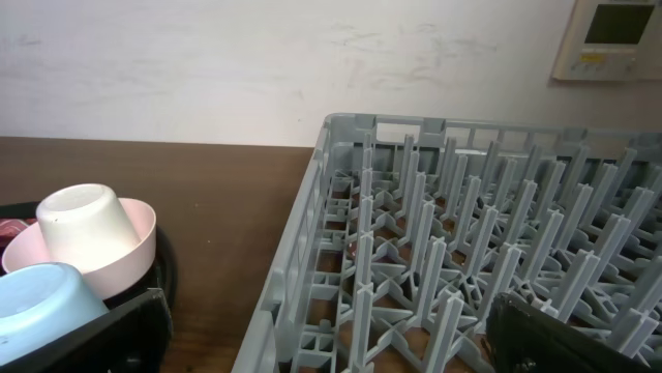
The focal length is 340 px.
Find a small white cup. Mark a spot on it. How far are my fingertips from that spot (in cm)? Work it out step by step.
Where the fingertips would meet: at (327, 308), depth ≈ 9.5 cm
Small white cup: at (90, 236), depth ≈ 29.6 cm
Forward = object depth − fingertip depth = 29.6 − 9.5 = 20.1 cm
Right of the fingertips ≈ -21.1 cm
Down from the fingertips ≈ 1.1 cm
Distance = √(forward² + right² + down²) = √(20.1² + (-21.1)² + 1.1²) = 29.2 cm
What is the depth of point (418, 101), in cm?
57.3
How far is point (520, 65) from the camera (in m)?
0.537
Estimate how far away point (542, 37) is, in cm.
51.6
